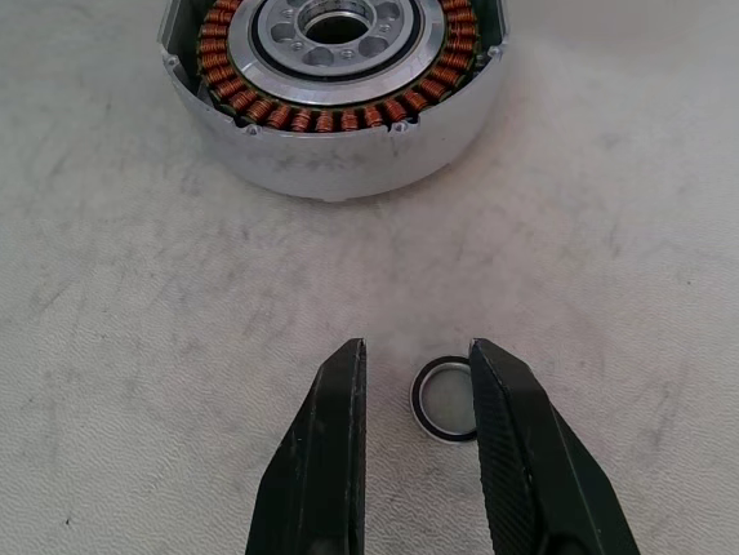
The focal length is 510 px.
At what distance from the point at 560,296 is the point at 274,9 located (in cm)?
11.1

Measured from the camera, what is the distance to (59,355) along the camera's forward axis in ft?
0.41

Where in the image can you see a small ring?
(443, 398)

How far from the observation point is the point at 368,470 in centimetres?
11.2

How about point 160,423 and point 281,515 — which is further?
point 160,423

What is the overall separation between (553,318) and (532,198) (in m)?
0.04

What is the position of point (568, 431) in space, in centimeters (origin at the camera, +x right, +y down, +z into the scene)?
(2.8, 2.2, 7.2)

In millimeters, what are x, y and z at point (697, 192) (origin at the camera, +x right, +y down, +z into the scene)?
(91, -24, 142)

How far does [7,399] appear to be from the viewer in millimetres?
121

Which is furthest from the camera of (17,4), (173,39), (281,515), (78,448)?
(17,4)

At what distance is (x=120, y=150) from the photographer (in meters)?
0.16

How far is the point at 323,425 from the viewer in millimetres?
72

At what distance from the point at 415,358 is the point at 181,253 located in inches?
2.75

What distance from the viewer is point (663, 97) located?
0.518 ft

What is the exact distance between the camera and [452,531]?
4.19 inches

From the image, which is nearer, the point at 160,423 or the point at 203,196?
the point at 160,423

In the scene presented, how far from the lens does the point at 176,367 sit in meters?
0.12

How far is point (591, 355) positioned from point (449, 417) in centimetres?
3.8
